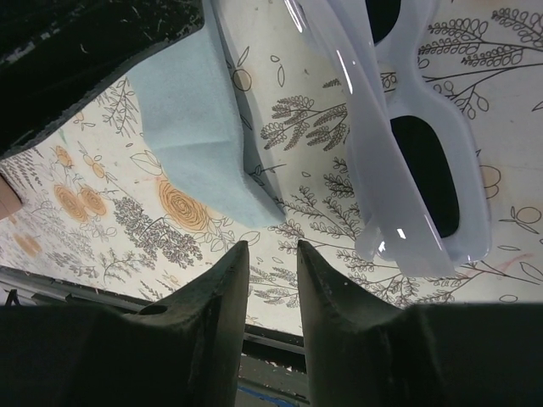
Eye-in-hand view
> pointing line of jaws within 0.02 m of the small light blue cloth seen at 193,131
No.
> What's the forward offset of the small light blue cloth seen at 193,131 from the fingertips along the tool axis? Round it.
It's 5 cm.
